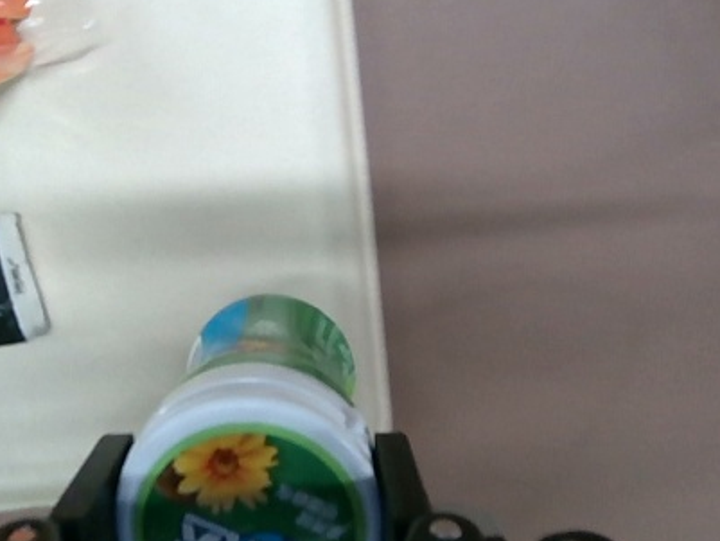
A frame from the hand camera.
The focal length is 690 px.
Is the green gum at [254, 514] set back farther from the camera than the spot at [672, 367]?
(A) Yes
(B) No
B

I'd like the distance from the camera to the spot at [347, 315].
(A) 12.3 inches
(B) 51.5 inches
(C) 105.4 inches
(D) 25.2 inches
A

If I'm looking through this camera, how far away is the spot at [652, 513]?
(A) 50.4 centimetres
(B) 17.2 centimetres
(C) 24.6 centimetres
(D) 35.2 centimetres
D

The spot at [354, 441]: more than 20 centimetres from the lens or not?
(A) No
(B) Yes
A

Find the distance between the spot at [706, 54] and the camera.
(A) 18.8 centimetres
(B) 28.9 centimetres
B

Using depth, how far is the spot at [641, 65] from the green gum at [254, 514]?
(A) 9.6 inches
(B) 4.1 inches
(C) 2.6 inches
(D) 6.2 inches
A

